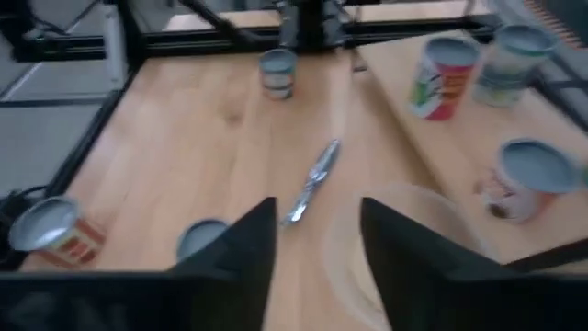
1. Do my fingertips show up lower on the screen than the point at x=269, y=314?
No.
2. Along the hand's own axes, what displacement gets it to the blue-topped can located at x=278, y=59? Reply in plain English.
The fingertips will meet the blue-topped can located at x=278, y=59 after a gripper-frame move of 34 mm left, 46 mm up and 422 mm forward.
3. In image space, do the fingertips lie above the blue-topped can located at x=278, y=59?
No.
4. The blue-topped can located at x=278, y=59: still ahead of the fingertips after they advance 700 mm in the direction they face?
no
